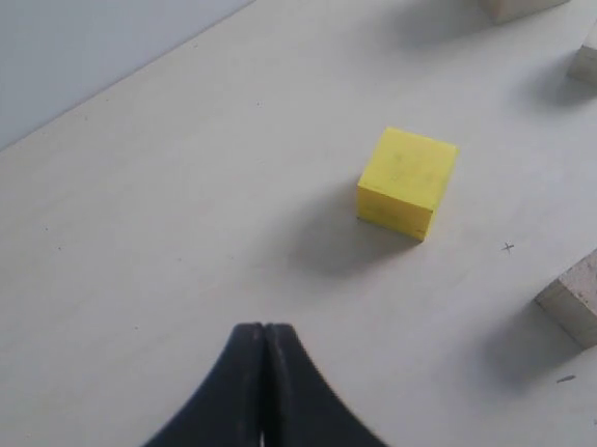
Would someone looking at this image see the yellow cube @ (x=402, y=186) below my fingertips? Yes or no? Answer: No.
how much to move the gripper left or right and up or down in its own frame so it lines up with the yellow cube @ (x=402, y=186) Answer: Right by 10.5 cm, down by 3.7 cm.
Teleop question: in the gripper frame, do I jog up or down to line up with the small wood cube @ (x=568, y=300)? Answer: Down.
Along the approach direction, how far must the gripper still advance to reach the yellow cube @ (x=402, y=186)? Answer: 27.5 cm.
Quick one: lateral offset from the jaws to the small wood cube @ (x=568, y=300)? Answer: Right by 21.0 cm.
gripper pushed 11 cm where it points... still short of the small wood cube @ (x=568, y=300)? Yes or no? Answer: Yes.
